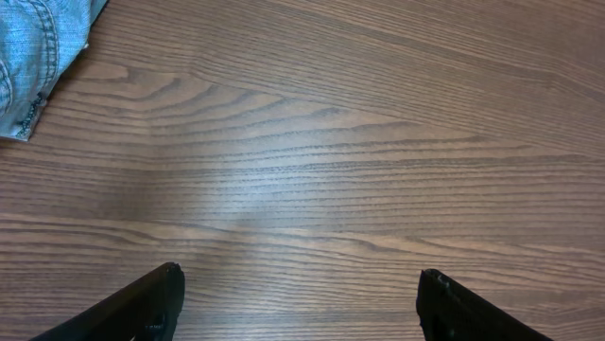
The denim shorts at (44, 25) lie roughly 21.8 cm from the fingertips.
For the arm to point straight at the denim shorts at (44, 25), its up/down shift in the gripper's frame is 7.0 cm up.
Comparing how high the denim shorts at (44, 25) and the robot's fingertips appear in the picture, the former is higher.
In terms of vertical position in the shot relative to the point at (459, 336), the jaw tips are further up.
